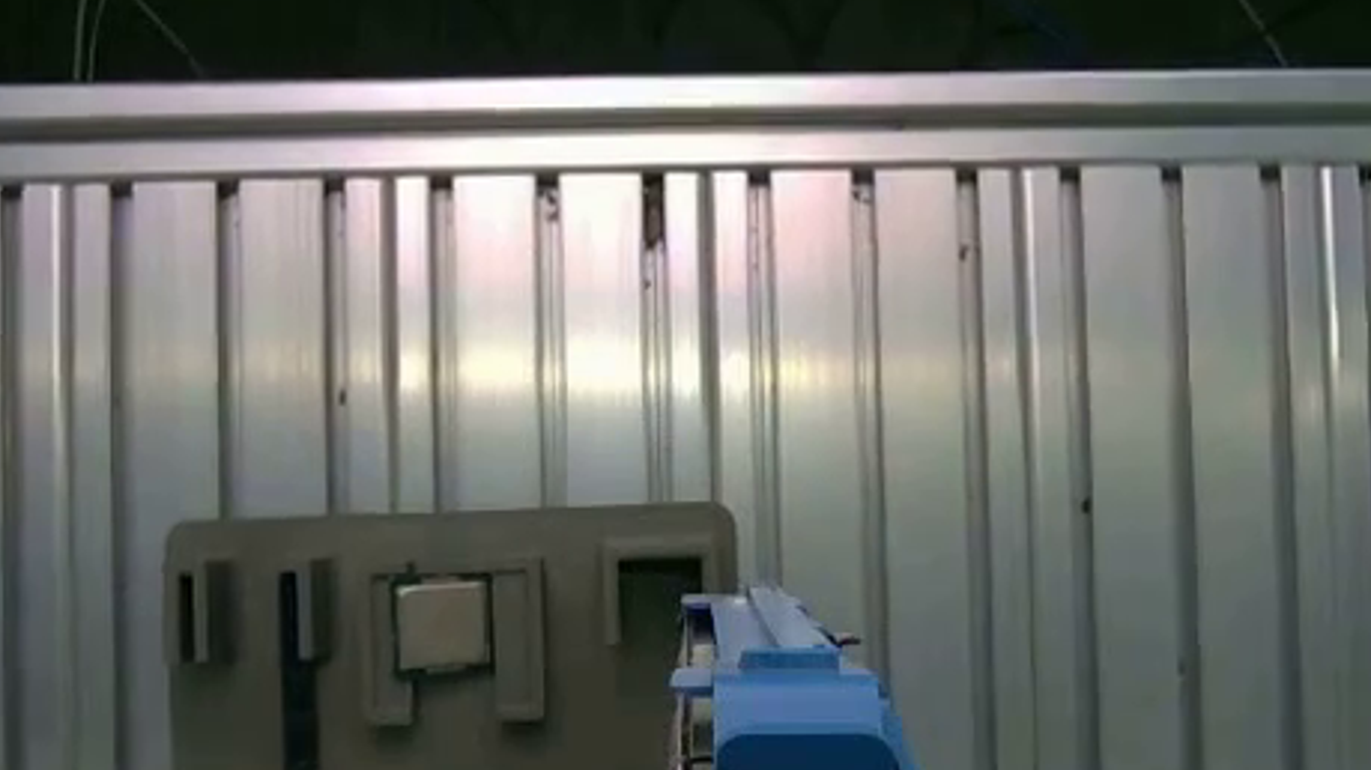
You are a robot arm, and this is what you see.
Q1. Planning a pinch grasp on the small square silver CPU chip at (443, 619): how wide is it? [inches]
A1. roughly 1.2 inches

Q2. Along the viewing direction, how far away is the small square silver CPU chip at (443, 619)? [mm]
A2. Close to 425 millimeters.

